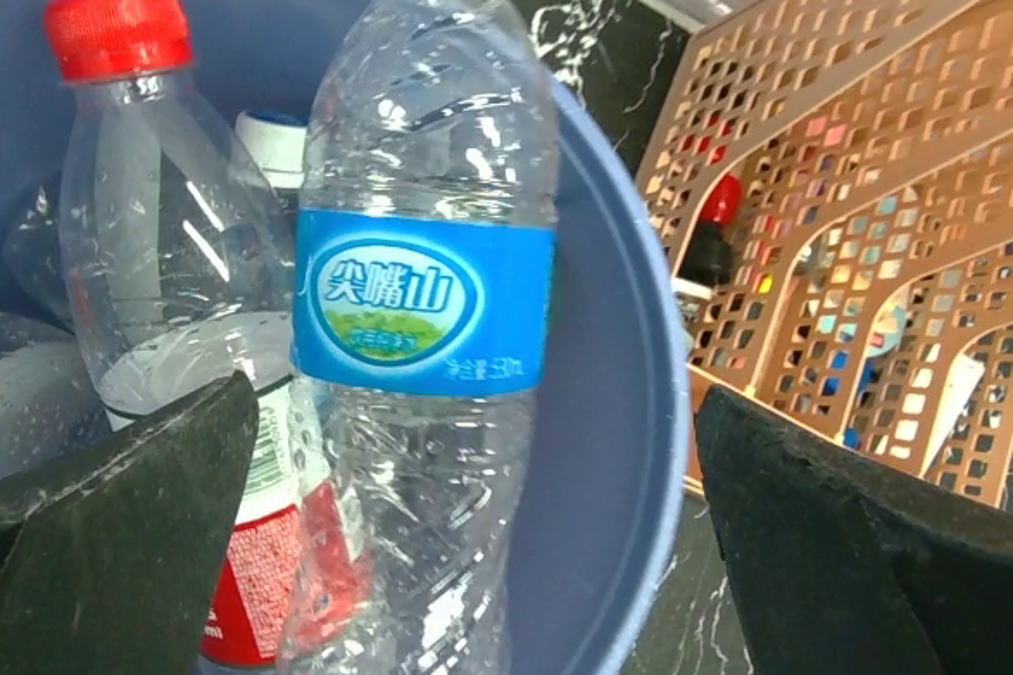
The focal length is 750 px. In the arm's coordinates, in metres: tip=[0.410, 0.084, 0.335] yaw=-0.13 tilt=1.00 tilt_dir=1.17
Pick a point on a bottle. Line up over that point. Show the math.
Bottle: at (427, 220)
Where the gripper would land: (434, 386)
Offset right in the image ≈ -0.004 m
Offset up in the image ≈ 0.037 m
Image right, in the arm's axes = (cos(yaw), sin(yaw)) = (cos(-0.13), sin(-0.13)) = (0.992, -0.130)
Image up, in the arm's axes = (-sin(yaw), cos(yaw)) = (0.130, 0.992)
Move = offset right × image right + offset up × image up = -0.004 × (0.992, -0.130) + 0.037 × (0.130, 0.992) = (0.001, 0.037) m
Target = tip + move = (0.410, 0.084) + (0.001, 0.037) = (0.411, 0.121) m
Length of the move = √(0.001² + 0.037²) = 0.037 m
Lined up already (within 0.02 m)? 0.037 ≥ 0.02, so no
